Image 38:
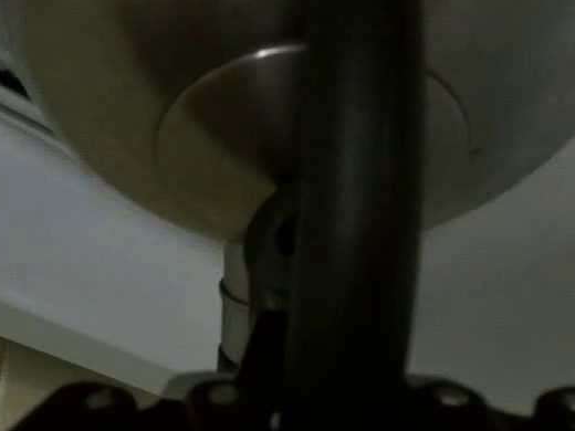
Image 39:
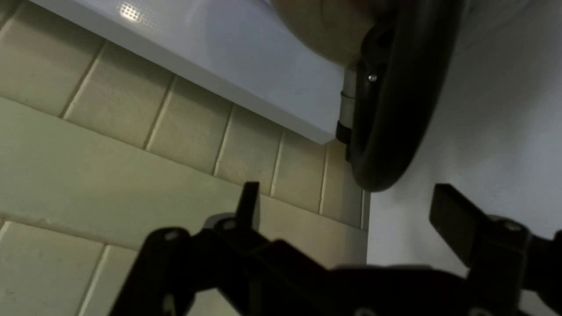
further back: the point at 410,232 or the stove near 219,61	the point at 410,232
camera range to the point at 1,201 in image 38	17.5 inches
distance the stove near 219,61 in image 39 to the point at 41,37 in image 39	7.5 inches
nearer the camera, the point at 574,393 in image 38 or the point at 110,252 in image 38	the point at 574,393 in image 38
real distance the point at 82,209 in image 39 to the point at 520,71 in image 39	18.7 inches
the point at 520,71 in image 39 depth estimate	13.8 inches
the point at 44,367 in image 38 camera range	21.2 inches
